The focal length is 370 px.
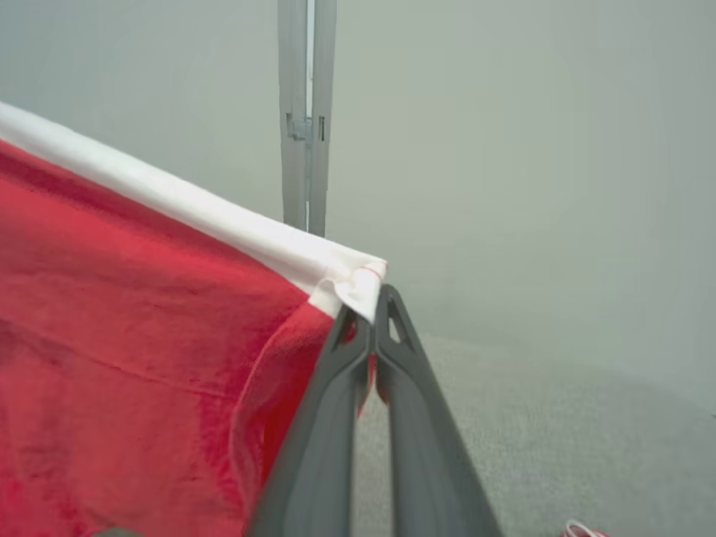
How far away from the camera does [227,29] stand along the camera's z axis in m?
0.454

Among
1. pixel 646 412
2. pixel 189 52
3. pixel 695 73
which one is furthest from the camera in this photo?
pixel 189 52

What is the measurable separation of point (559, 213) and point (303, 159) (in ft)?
1.192

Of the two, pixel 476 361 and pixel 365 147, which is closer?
pixel 476 361

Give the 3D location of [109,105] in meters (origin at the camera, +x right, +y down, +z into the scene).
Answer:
(-0.374, -0.245, 0.535)

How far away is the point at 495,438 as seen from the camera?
0.280 m

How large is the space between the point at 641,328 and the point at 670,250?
0.140 metres

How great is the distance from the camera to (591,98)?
41.5 centimetres

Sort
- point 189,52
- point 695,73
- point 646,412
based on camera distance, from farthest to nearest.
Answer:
point 189,52
point 695,73
point 646,412

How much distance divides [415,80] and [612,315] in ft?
1.493

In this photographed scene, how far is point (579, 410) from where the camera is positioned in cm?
32.0

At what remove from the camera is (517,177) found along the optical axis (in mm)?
483

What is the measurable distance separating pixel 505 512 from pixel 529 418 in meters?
0.092

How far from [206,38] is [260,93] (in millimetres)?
93

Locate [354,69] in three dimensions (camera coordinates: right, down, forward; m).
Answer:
(-0.005, -0.250, 0.456)

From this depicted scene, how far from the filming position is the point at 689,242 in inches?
18.73

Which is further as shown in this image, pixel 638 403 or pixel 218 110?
pixel 218 110

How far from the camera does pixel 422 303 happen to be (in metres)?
0.621

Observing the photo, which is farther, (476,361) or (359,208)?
(359,208)

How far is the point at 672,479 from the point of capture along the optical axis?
0.270 meters

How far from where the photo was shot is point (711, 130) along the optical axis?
40.4 cm

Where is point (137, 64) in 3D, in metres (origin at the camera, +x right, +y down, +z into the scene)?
(-0.307, -0.284, 0.495)

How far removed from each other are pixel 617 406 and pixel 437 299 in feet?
1.004
